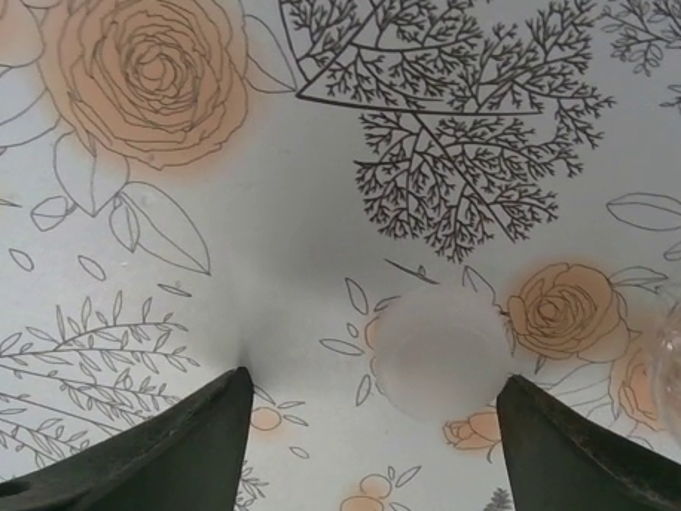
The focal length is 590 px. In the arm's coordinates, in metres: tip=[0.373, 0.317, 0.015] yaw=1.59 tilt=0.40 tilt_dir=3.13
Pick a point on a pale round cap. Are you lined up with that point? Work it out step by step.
Pale round cap: at (434, 357)
Spot straight below the gripper: (372, 378)
Offset right in the image: about 0.016 m
Offset up in the image: about 0.006 m
Image right, in the arm's axes = (cos(yaw), sin(yaw)) = (cos(1.59), sin(1.59)) = (-0.019, 1.000)
Image up, in the arm's axes = (-sin(yaw), cos(yaw)) = (-1.000, -0.019)
Move = offset right * image right + offset up * image up = 0.016 * (-0.019, 1.000) + 0.006 * (-1.000, -0.019) = (-0.006, 0.016) m
Goal = tip + move = (0.373, 0.317) + (-0.006, 0.016) = (0.367, 0.333) m
Distance to move = sqrt((-0.006)^2 + 0.016^2) = 0.017 m
Lined up (within 0.02 m)? 0.017 < 0.02, so yes
